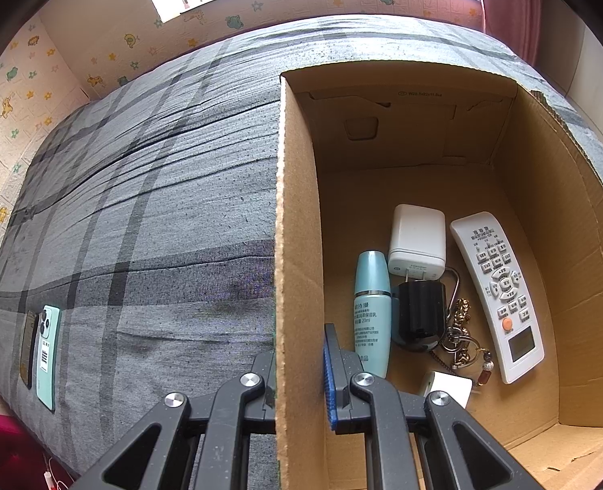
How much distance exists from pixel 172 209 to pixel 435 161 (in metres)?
0.30

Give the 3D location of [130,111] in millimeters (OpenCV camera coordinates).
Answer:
(-469, -385, 493)

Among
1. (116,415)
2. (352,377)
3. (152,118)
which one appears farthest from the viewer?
(152,118)

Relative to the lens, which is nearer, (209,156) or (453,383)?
(453,383)

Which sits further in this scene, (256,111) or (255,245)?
(256,111)

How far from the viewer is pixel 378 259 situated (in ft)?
0.55

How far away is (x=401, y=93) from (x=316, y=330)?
18.9cm

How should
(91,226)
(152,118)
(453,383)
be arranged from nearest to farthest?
1. (453,383)
2. (91,226)
3. (152,118)

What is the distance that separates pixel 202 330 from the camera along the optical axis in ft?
0.61

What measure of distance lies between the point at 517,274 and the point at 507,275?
10 mm

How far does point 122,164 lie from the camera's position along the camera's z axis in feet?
1.17

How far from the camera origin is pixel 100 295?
224 millimetres

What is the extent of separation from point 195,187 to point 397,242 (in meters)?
0.23

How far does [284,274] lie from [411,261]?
112 mm

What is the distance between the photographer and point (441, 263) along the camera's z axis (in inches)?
5.94

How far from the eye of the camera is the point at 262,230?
0.22 metres

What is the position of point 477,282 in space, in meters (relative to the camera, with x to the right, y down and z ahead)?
(0.127, 0.024, 0.146)

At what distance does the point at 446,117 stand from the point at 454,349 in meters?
0.20

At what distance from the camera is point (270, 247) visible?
0.702 feet

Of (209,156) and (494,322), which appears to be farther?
(209,156)

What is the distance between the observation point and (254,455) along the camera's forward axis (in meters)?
0.13

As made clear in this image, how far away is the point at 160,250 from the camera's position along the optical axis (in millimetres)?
239

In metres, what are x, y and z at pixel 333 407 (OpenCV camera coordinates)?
(0.010, 0.053, 0.068)
